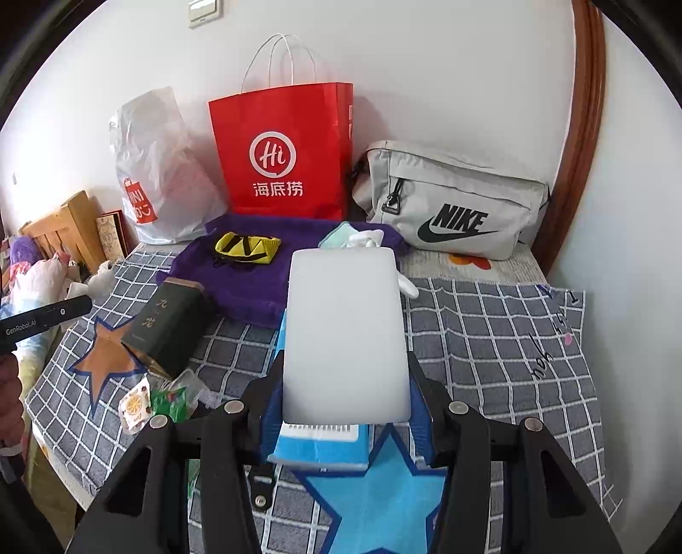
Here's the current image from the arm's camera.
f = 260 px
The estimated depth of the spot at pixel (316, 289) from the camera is 11.7 cm.
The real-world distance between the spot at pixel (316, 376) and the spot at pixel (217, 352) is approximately 25.7 cm.
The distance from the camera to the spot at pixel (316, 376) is 10.0 cm.
